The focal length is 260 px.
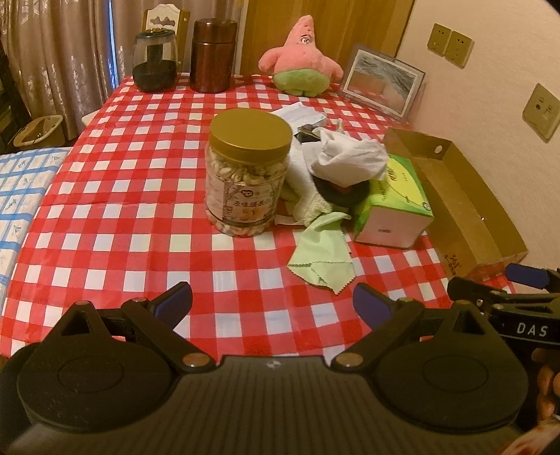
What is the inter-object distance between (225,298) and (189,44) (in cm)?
118.8

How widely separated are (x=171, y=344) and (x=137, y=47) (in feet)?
2.310

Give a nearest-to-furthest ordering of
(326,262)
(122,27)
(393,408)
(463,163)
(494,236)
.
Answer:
(393,408) → (326,262) → (494,236) → (463,163) → (122,27)

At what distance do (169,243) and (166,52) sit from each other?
527 mm

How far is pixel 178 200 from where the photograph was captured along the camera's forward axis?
14.43 inches

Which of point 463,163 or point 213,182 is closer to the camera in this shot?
point 213,182

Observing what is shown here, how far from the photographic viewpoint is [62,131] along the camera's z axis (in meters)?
1.401

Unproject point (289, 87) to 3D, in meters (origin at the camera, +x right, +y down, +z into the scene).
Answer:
(0.042, -0.354, 0.624)

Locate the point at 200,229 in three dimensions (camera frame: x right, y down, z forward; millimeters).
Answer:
(-97, 9, 342)

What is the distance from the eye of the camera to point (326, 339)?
265 millimetres

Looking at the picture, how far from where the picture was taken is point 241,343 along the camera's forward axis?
0.254 meters

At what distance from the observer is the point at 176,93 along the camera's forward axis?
0.584 meters

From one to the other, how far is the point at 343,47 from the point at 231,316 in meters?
0.809

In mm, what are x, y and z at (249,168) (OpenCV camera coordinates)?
(-25, -56, 269)

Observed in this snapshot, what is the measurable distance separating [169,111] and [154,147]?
146 millimetres

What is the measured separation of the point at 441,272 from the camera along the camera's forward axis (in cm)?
34.5

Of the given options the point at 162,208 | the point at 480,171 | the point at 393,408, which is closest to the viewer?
the point at 393,408

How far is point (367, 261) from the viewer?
0.341 metres

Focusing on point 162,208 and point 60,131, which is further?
point 60,131

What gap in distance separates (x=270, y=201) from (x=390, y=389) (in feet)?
0.915

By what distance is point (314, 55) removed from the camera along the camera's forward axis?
1.870 feet

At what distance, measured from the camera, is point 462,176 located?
0.500 metres

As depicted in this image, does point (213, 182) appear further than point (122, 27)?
No
